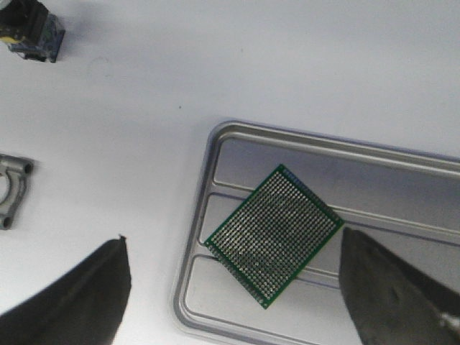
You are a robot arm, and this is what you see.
How far past the fingertips, in the pointing direction, is the grey clamp block, in centimetres? No need to be exact. 14
sideways move needed to align with the tray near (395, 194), in centimetres? No need to be exact. right by 11
How far do I shift left or right to line up with the grey clamp block, in centimetres? No need to be exact. left by 16
What is the projected distance from the fingertips to the tray along the approach direction, in centimetres? No need to be exact. 12
